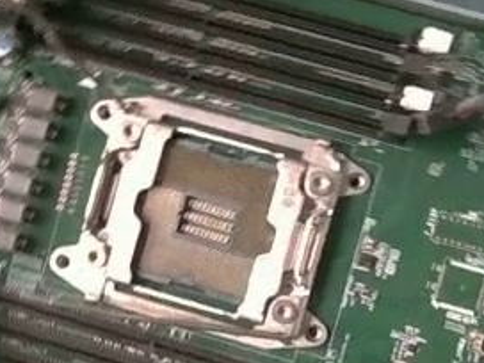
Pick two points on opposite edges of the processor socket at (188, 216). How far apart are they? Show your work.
Real size: about 8.4 cm
Edge pixels: (92, 191), (320, 252)
Size in pixels = sqrt((320 - 92)^2 + (252 - 191)^2) = 236 px
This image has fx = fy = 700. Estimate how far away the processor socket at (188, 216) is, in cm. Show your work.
Distance = focal length * real size / size in pixels = 700 * 8.4 / 236 = 24.9 cm
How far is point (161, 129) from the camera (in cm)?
24.7
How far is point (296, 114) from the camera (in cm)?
24.8
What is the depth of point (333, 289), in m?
0.250
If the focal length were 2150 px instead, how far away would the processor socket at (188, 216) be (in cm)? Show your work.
Distance = focal length * real size / size in pixels = 2150 * 8.4 / 236 = 76.5 cm
